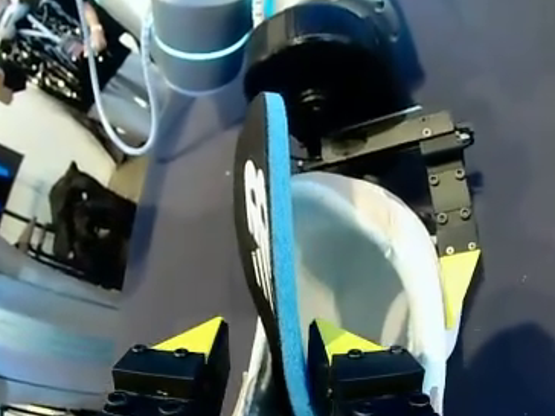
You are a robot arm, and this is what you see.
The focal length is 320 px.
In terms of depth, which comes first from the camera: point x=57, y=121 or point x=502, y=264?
Point x=502, y=264.
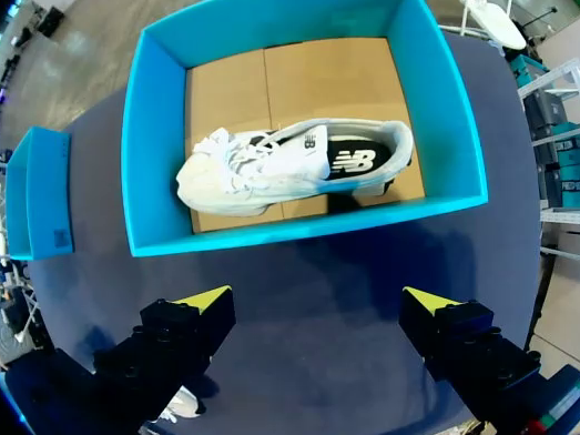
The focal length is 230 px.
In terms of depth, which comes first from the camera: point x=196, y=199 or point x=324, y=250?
Point x=196, y=199.
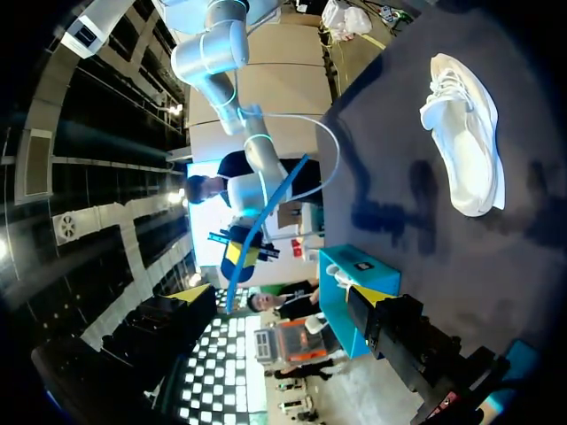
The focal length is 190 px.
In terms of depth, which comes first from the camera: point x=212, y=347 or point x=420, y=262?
Point x=420, y=262.
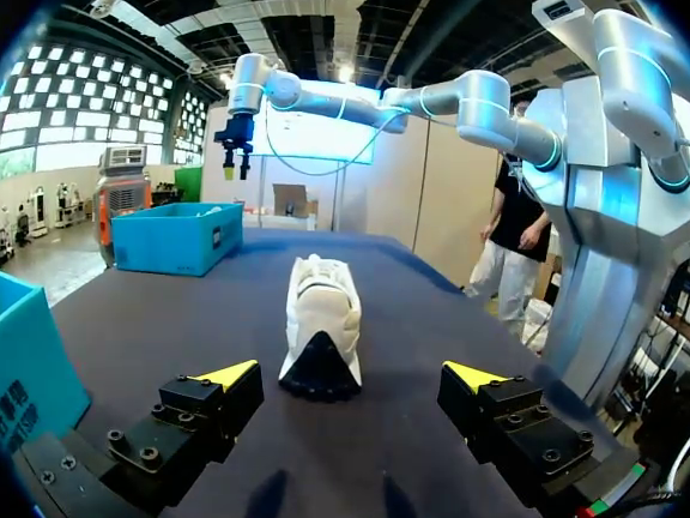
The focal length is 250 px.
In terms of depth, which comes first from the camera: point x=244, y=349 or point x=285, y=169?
Point x=244, y=349.
